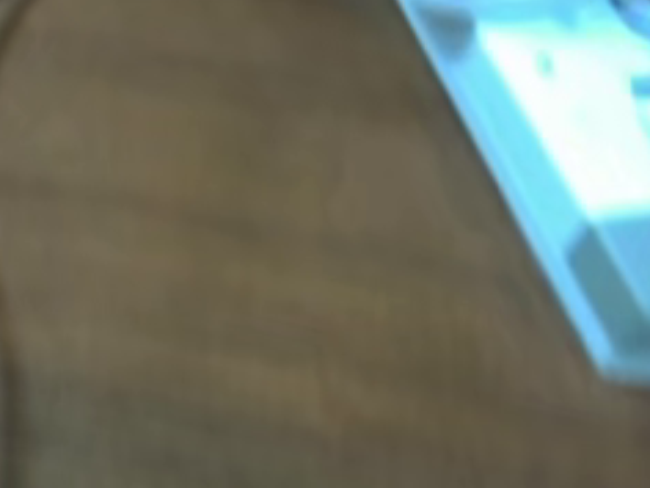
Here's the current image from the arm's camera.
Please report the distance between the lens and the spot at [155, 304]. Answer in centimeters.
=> 21.4
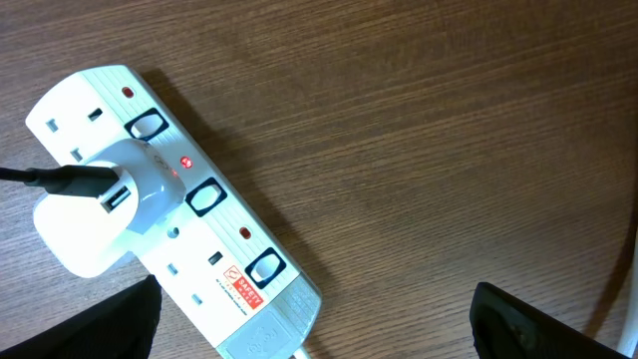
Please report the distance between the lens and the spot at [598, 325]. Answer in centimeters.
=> 21.2
